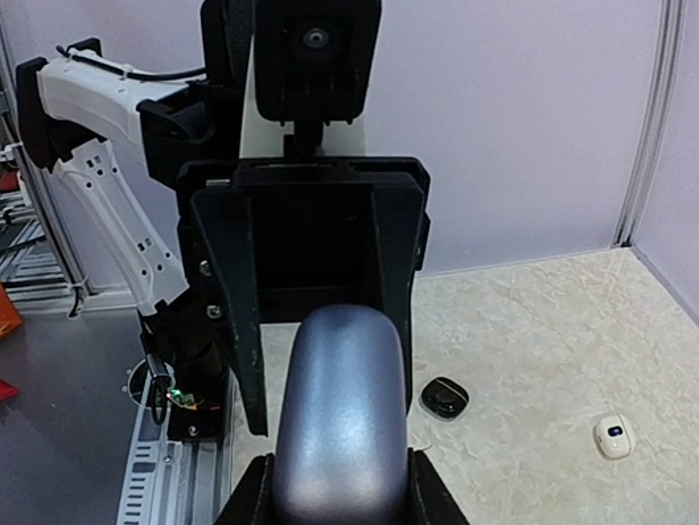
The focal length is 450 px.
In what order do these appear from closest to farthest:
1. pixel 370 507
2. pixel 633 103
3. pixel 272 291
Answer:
1. pixel 370 507
2. pixel 272 291
3. pixel 633 103

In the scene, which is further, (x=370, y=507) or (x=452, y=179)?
(x=452, y=179)

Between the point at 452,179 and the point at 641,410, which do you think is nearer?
the point at 641,410

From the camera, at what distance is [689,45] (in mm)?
522

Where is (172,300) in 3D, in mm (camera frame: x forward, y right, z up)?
(454, -188, -42)

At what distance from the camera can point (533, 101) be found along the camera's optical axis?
614 mm

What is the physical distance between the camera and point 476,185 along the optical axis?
68.6cm

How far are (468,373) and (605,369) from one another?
0.20 m

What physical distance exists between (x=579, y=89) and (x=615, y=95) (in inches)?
3.16

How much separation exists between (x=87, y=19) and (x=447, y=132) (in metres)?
0.53

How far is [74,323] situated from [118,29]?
0.46 metres

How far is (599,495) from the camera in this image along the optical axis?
0.40 m

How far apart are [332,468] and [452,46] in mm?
596

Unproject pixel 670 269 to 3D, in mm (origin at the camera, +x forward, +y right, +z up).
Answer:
(672, 579, -19)

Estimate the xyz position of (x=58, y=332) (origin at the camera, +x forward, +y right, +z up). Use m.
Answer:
(0.621, -0.469, -0.119)

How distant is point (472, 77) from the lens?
0.58m

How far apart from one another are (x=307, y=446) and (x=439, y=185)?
63.5 centimetres

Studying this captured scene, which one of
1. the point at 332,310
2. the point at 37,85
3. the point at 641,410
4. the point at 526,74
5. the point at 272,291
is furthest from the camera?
the point at 526,74

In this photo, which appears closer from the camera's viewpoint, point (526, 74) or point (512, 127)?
point (526, 74)

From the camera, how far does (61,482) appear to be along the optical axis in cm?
41.8

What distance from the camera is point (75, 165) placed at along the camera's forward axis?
1.294ft

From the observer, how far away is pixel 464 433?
19.05 inches

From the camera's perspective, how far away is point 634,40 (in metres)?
0.57
